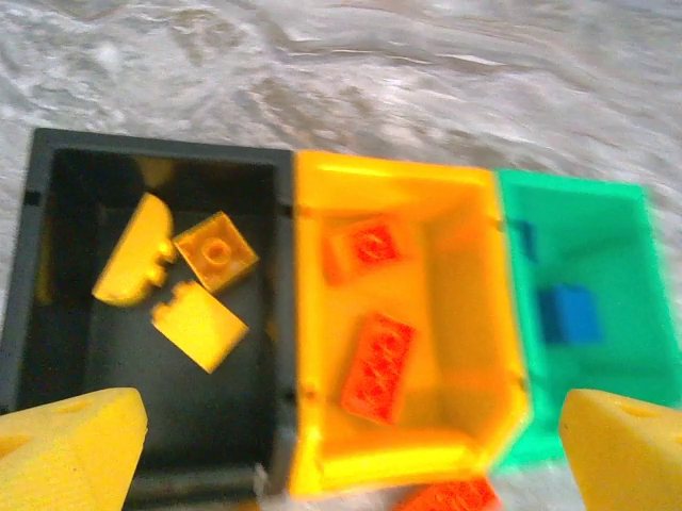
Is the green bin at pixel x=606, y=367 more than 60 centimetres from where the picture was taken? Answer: no
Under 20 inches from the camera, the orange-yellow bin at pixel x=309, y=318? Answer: yes
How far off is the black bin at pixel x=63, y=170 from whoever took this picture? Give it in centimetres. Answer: 19.8
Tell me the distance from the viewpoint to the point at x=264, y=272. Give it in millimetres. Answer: 251
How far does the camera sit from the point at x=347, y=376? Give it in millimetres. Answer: 270
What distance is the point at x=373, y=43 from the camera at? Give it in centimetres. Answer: 35.0
